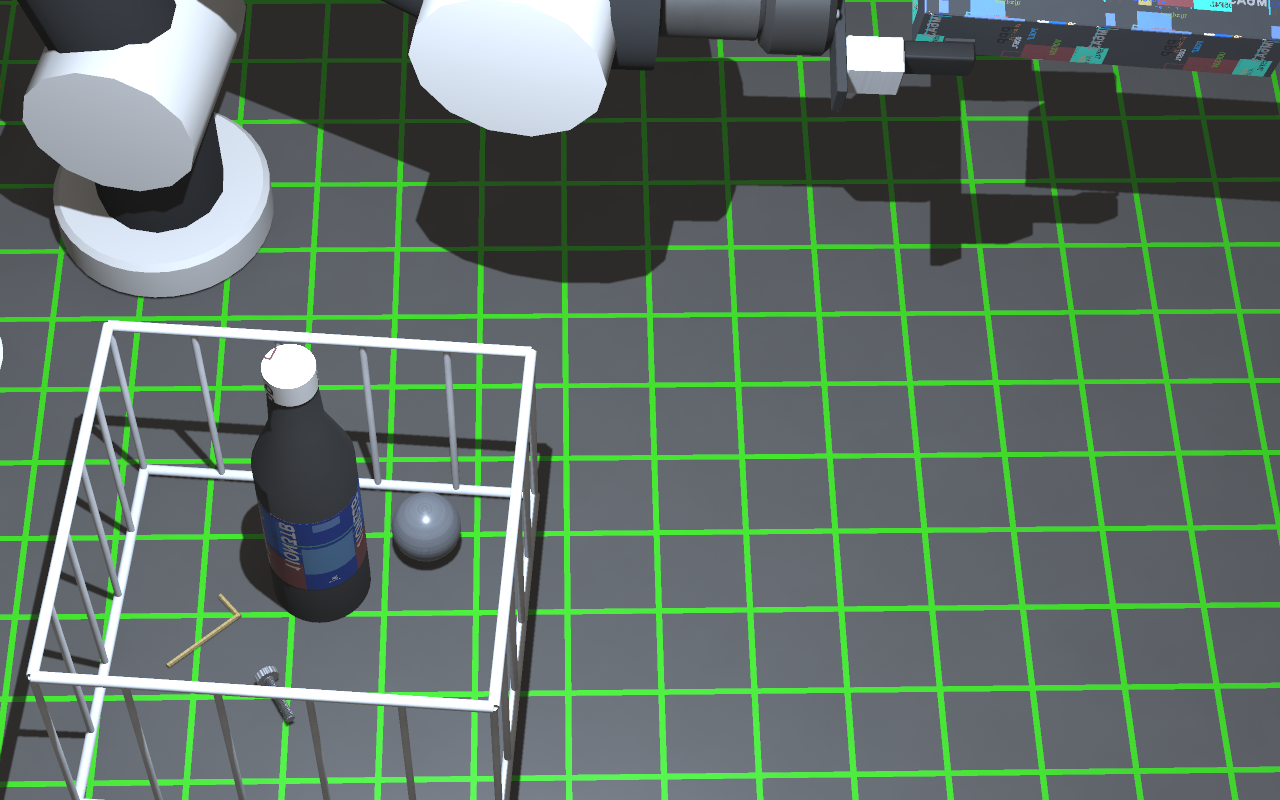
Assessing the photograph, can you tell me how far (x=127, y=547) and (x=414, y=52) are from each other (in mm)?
394

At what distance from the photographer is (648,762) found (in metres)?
1.57

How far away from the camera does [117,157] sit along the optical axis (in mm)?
1648

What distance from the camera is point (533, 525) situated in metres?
1.65

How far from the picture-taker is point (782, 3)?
4.746ft

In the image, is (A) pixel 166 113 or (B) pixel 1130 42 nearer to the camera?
(B) pixel 1130 42

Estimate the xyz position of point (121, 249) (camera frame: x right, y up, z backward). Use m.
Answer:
(-0.340, 0.099, -1.730)

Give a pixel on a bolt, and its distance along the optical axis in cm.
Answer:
(269, 679), 158.2 cm

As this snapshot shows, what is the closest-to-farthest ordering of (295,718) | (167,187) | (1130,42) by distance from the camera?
(1130,42), (295,718), (167,187)

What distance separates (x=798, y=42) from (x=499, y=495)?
37.3 centimetres

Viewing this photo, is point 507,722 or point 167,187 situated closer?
point 507,722

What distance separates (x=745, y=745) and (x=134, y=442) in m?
0.42

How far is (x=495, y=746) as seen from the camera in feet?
4.72

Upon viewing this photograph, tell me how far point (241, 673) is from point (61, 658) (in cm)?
11.0

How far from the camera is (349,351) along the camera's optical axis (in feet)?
5.68

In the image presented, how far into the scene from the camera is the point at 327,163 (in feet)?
5.97

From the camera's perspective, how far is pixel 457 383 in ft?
5.63

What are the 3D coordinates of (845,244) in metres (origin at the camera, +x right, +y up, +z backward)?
(0.139, 0.105, -1.788)

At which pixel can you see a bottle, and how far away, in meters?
(308, 495), 1.499 meters
